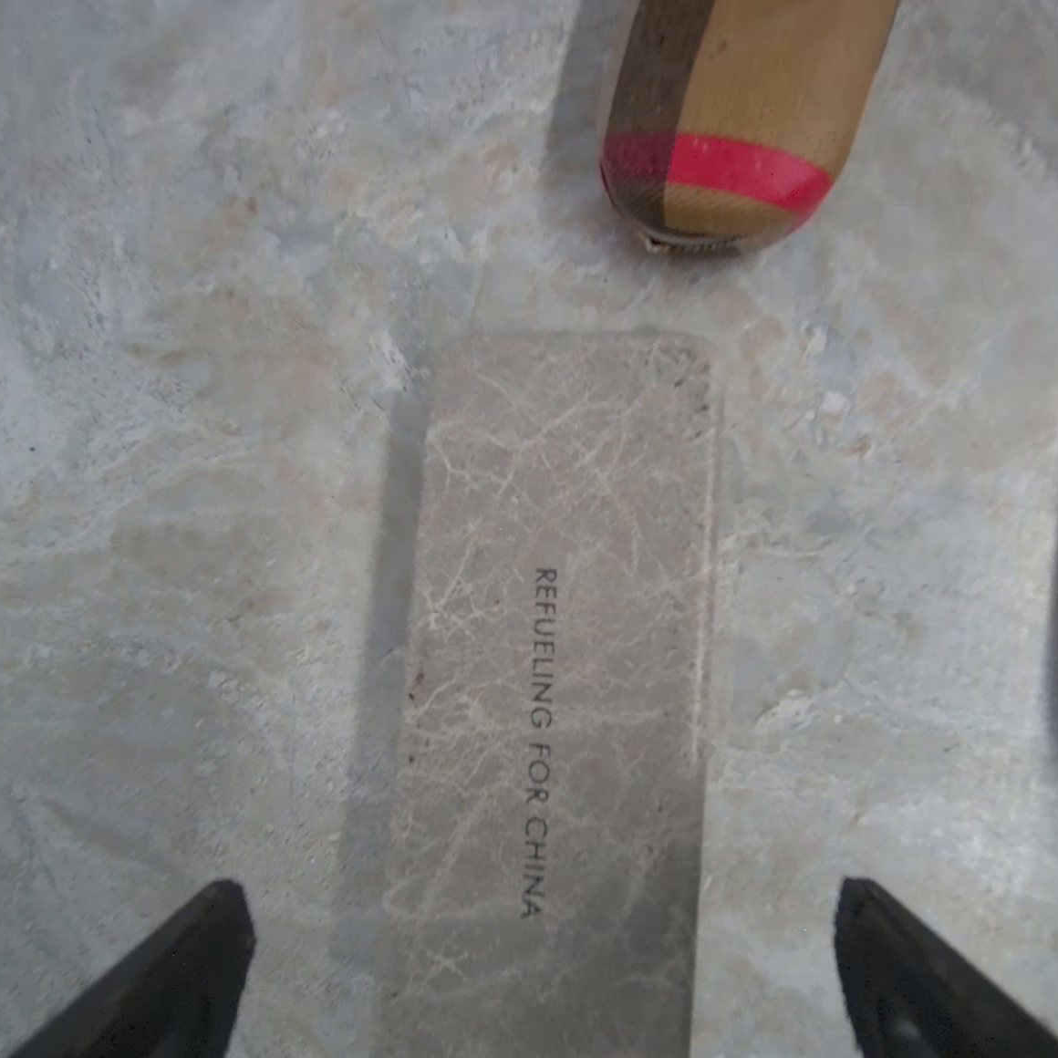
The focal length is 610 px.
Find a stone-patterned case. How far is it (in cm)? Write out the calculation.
Pixel: (565, 617)
Endpoints: (402, 706), (700, 722)
Span in pixels = √((700 - 402)² + (722 - 706)²) = 298 px
Real span ≈ 6.2 cm
Depth = focal length × real span / span in pixels = 610 × 6.2 / 298 = 12.7 cm
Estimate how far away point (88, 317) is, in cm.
19.5
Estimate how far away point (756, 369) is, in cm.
15.9
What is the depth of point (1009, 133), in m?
0.153
